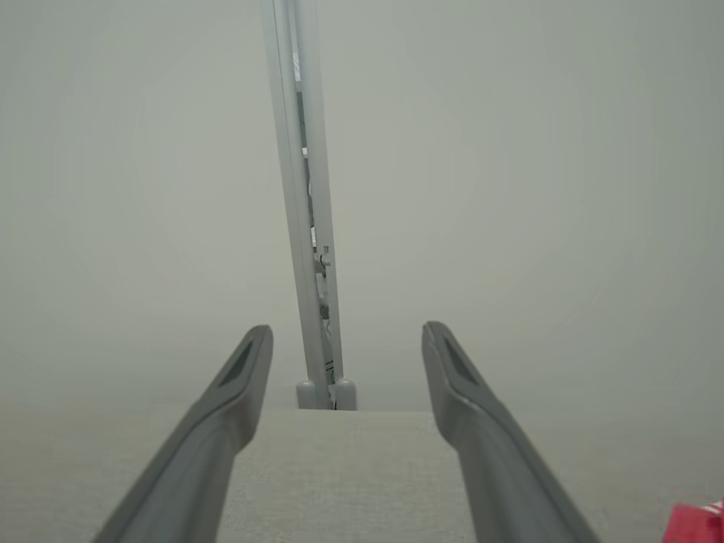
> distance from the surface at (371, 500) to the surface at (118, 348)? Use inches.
25.4 in.
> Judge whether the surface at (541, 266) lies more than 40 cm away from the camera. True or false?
True.
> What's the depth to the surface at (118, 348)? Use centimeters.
72.0 cm.
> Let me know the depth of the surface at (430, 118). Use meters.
0.545 m.
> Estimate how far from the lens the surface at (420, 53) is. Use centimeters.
51.8 cm.
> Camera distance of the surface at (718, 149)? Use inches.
20.3 in.
